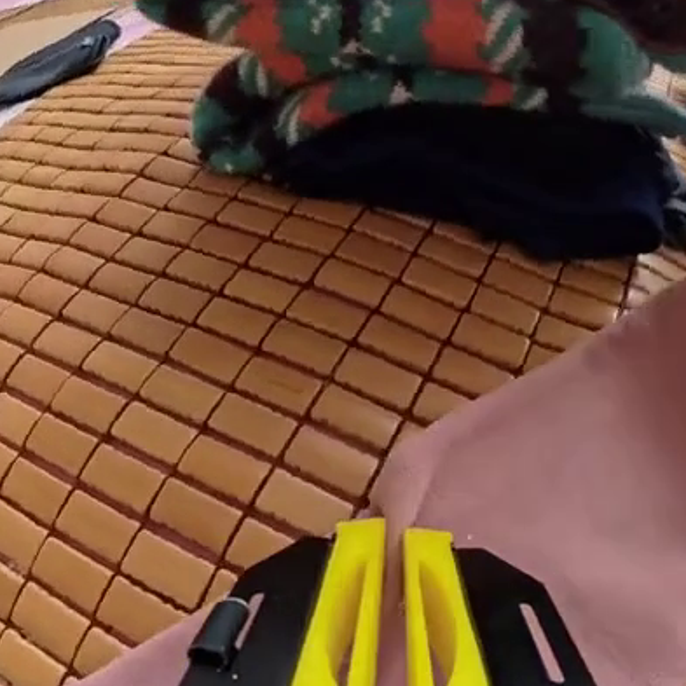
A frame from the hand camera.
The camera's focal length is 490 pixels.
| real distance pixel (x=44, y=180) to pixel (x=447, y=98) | 27 centimetres |
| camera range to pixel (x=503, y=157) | 26 centimetres |
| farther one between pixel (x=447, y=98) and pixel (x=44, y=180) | pixel (x=44, y=180) |
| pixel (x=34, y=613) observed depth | 16 centimetres |
